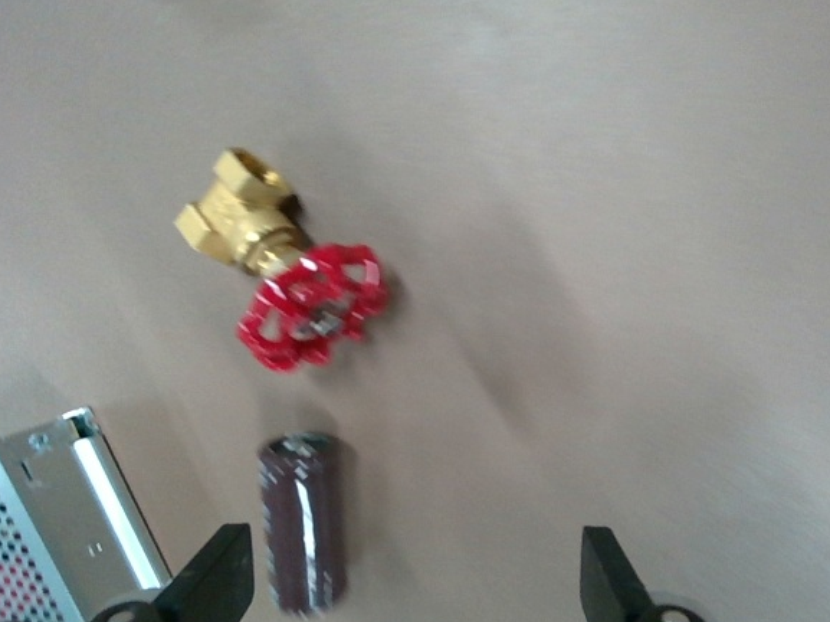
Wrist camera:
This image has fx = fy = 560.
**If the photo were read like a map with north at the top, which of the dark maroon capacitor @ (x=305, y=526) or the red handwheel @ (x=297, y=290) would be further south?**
the dark maroon capacitor

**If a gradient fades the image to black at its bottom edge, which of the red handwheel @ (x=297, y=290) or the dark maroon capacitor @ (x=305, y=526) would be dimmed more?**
the dark maroon capacitor

